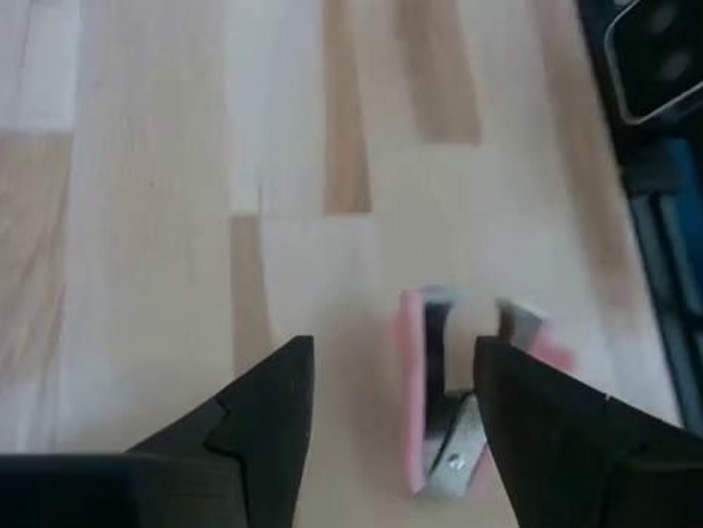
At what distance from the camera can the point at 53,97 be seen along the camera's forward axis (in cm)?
14.1

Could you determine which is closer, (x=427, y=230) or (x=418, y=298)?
(x=418, y=298)

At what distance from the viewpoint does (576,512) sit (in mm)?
67

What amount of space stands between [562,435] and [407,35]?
0.498 ft

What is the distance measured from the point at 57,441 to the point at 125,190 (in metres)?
0.068

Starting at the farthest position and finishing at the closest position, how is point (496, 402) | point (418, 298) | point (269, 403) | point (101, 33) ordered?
point (101, 33) > point (418, 298) > point (496, 402) > point (269, 403)

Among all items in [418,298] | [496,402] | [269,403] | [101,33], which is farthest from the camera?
[101,33]

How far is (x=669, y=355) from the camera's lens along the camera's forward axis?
164 millimetres

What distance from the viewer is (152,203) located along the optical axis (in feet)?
0.456

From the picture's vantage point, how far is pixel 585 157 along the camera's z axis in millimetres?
179

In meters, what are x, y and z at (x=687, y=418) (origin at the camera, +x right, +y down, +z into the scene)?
(0.111, 0.051, 0.158)

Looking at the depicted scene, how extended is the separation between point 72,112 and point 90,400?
8.2 centimetres

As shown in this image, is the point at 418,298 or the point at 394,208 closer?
the point at 418,298

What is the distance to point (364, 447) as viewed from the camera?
0.133 metres

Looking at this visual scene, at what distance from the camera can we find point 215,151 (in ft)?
0.485

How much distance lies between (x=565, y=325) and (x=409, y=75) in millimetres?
100

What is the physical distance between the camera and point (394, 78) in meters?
0.170

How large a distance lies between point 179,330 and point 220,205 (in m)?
0.038

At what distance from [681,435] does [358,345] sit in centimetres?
8.8

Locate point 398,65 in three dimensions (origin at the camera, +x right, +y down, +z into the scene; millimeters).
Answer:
(17, -70, 172)

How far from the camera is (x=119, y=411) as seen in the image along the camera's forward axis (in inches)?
4.81

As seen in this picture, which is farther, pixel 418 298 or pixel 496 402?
pixel 418 298

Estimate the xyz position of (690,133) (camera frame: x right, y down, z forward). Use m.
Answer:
(0.114, -0.044, 0.162)
